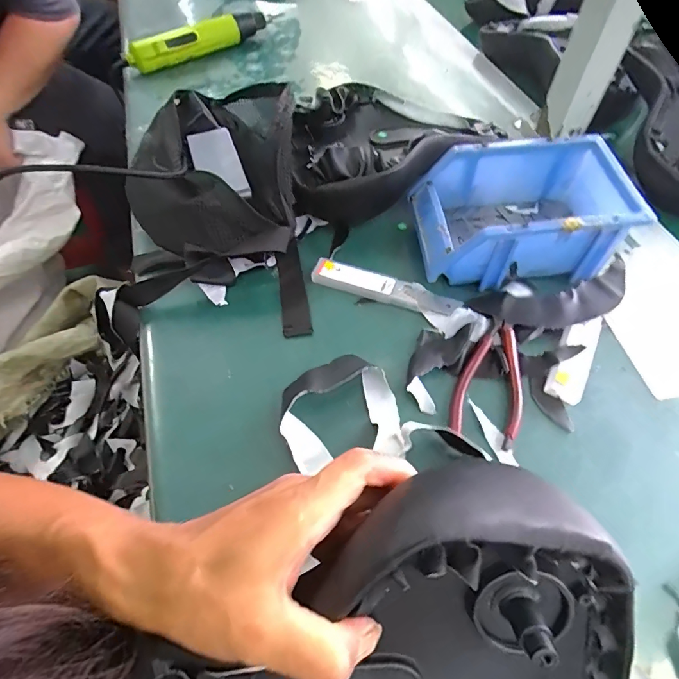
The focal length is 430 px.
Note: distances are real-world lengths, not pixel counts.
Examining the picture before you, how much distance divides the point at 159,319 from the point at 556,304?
1.206 ft

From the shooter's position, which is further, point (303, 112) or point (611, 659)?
point (303, 112)

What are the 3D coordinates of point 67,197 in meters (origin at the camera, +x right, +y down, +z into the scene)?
(-0.528, -0.275, 0.817)

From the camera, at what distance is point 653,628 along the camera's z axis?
0.869 feet

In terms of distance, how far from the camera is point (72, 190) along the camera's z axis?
0.881 m

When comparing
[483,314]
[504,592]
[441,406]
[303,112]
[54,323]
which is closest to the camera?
[504,592]

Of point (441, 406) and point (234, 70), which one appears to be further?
point (234, 70)

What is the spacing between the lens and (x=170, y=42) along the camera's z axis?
2.206 feet

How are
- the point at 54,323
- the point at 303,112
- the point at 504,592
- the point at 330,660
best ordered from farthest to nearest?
the point at 54,323
the point at 303,112
the point at 504,592
the point at 330,660

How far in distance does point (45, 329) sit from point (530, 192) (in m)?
0.869

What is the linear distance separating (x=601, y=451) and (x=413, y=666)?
0.740 feet

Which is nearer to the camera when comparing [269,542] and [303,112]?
[269,542]

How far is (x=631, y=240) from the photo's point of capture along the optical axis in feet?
1.432

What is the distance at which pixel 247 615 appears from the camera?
16.1 centimetres

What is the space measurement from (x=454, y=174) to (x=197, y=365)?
31.1 cm

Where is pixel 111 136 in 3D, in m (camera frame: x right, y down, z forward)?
(-0.474, -0.423, 0.874)

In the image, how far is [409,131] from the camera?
473 mm

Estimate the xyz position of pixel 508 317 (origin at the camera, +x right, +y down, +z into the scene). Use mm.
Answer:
(150, -20, 380)

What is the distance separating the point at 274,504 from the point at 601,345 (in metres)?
0.321

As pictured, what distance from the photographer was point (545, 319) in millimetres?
378

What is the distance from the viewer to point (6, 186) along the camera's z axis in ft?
3.386

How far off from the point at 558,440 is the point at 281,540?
248 mm

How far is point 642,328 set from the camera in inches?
14.97
